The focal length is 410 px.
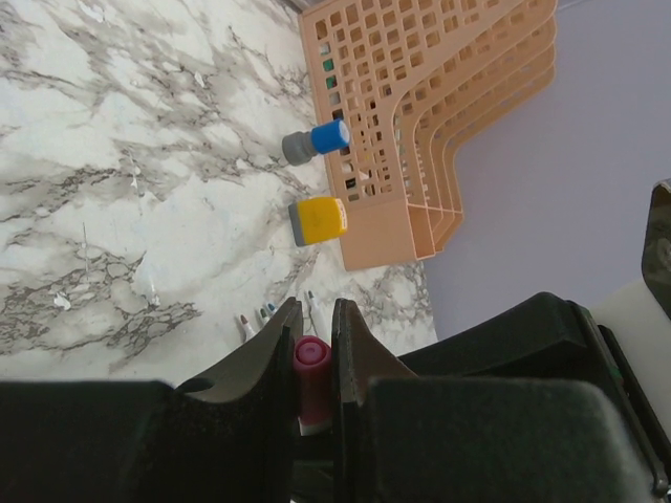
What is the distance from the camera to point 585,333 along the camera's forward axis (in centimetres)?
12.9

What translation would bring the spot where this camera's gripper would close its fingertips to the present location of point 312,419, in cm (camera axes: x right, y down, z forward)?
(-0.1, 2.9, -2.9)

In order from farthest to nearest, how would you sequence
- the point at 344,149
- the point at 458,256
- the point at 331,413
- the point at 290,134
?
the point at 458,256 > the point at 344,149 > the point at 290,134 > the point at 331,413

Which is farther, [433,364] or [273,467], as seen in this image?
[433,364]

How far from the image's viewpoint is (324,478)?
0.465 feet

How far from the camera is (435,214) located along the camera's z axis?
580mm

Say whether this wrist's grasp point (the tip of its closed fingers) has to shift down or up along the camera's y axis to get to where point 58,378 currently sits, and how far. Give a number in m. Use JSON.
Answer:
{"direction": "down", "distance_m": 0.041}

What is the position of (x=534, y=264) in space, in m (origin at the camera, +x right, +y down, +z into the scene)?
(0.338, 0.013, 0.710)

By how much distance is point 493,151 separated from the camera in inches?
28.64

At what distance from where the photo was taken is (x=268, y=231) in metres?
0.372

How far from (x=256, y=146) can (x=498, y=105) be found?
0.442m

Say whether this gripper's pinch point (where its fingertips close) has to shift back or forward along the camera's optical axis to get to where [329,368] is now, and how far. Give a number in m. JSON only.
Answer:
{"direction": "back", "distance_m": 0.039}

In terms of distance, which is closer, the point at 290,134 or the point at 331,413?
the point at 331,413

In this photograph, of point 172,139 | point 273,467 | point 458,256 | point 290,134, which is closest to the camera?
point 273,467

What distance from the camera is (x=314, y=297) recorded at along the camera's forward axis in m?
0.413

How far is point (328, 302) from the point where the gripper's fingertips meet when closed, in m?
0.296

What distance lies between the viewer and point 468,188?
0.753 metres

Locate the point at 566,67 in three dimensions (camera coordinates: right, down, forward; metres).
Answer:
(0.372, -0.310, 0.665)

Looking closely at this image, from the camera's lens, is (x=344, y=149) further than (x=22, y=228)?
Yes

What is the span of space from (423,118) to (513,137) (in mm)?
225

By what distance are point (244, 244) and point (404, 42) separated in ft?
0.941

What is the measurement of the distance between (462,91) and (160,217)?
45.0 centimetres

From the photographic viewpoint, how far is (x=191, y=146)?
30.5cm

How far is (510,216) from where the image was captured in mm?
723

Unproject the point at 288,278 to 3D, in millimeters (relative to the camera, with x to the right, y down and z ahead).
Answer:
(-47, 20, 386)

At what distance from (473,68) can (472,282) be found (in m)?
0.394

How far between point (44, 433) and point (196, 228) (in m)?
0.279
